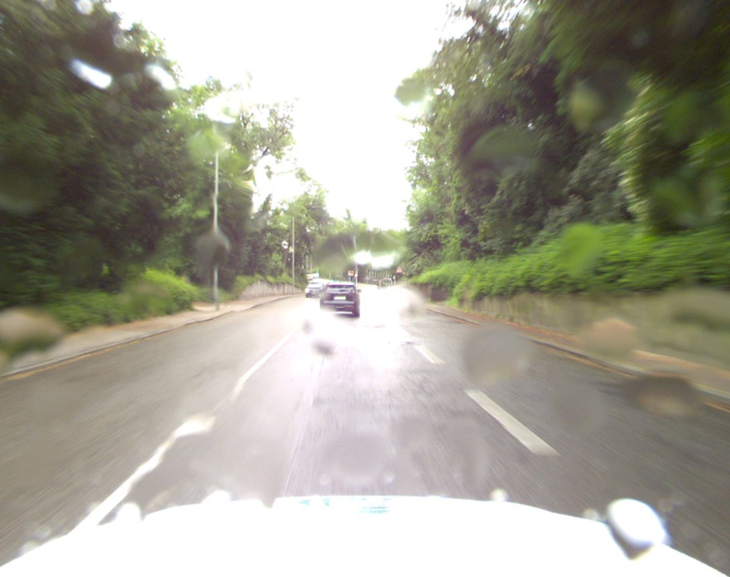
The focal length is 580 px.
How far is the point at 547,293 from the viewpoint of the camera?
1821 cm

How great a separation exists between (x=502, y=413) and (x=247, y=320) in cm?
1945

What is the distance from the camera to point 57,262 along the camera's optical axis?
50.3ft

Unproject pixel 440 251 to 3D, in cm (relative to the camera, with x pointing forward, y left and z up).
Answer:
(4807, -611, 306)

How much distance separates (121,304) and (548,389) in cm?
1733

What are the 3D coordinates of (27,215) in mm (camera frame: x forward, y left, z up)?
(14011, 8414, 1797)

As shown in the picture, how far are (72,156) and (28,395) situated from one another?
7477 millimetres

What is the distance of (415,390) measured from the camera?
8387mm

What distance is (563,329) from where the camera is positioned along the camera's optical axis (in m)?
16.8

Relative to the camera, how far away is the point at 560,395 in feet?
26.9

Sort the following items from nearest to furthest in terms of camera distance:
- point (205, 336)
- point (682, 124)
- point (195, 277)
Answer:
point (682, 124) < point (205, 336) < point (195, 277)

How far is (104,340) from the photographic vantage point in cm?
1574

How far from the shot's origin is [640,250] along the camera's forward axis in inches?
488

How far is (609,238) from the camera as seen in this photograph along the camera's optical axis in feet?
48.7

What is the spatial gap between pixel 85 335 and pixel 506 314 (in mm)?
14908

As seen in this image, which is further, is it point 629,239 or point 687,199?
point 629,239

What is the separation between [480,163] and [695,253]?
612 inches

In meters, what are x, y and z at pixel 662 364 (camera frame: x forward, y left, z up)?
(10.44, -5.16, -1.30)

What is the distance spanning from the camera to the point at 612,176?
16783 mm

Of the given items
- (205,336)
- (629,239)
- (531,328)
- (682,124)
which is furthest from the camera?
(531,328)

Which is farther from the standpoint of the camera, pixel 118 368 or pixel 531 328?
pixel 531 328

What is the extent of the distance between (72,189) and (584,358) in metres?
13.9
